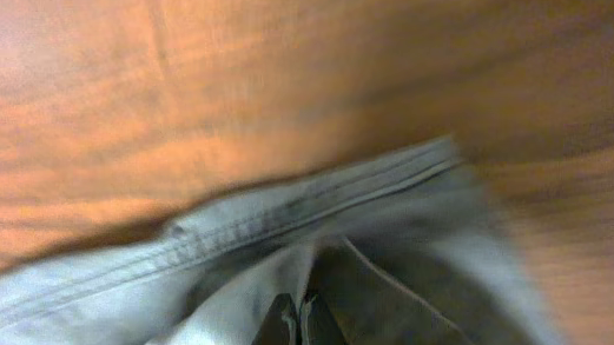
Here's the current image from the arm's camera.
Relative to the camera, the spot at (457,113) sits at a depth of 0.137m.
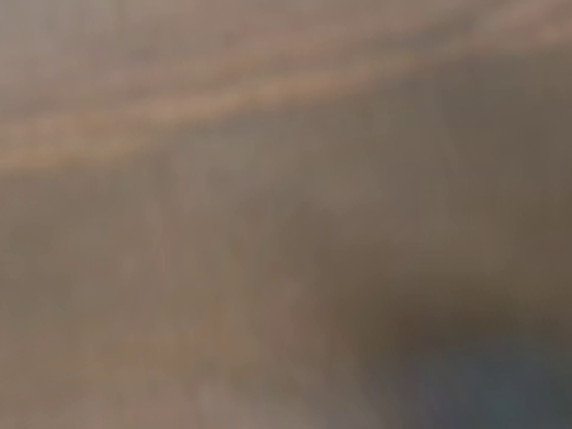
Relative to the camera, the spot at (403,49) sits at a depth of 0.362m.
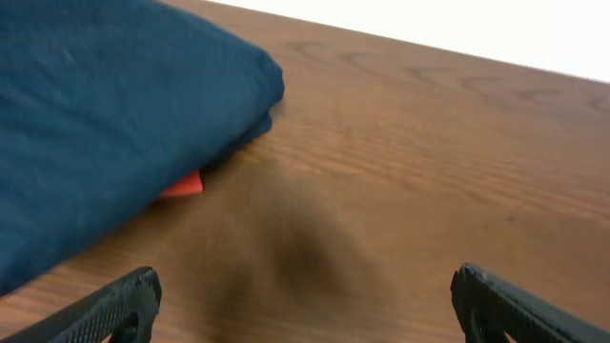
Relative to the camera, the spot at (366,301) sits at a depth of 0.265m.
